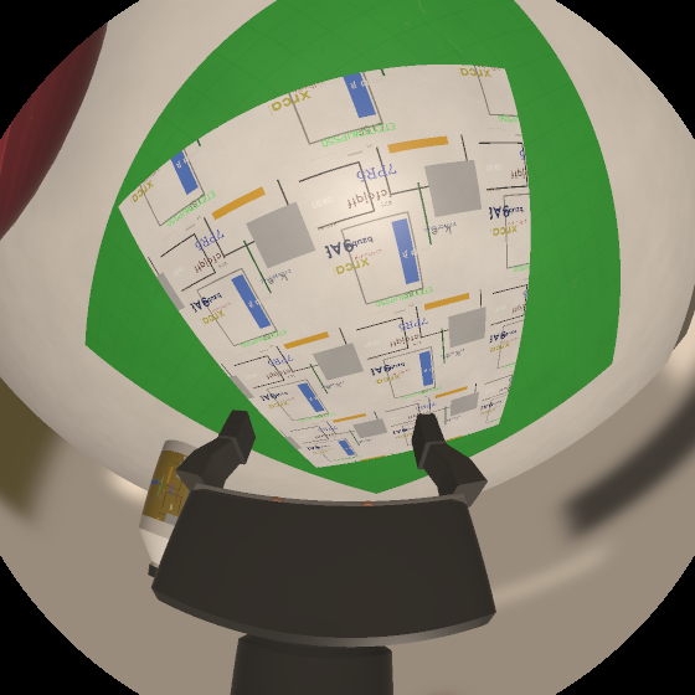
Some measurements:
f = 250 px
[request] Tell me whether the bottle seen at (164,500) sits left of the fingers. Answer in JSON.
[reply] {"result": true}
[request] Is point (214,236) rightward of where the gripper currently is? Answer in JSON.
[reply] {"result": false}
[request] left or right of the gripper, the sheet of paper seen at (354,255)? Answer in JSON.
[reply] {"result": "right"}
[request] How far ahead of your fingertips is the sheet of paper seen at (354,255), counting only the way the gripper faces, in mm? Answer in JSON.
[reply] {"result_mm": 24}
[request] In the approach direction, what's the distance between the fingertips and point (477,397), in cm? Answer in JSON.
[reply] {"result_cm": 5.7}
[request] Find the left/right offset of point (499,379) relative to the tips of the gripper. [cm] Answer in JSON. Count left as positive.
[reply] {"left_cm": -13.4}
